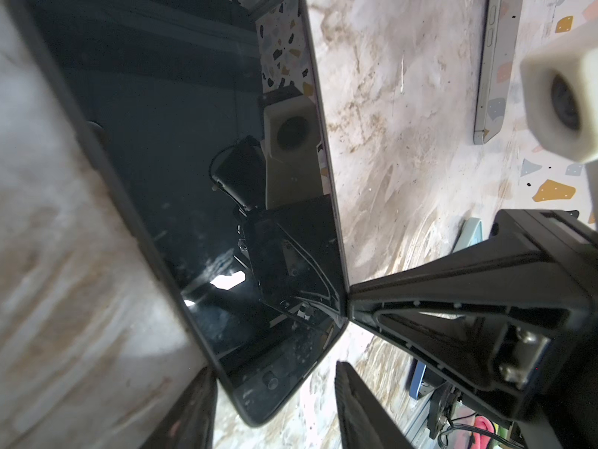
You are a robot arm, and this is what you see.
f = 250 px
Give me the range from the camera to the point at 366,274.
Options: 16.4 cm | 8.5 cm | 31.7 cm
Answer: 16.4 cm
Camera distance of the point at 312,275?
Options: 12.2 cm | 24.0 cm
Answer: 12.2 cm
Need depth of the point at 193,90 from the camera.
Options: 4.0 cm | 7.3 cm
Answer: 7.3 cm
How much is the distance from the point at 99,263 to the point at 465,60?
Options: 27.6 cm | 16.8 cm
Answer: 27.6 cm
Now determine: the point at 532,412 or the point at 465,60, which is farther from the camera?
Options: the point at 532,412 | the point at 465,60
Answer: the point at 465,60
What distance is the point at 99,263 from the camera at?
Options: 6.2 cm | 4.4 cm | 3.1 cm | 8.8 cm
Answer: 6.2 cm
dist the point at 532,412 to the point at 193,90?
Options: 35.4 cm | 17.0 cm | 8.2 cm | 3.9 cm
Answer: 17.0 cm
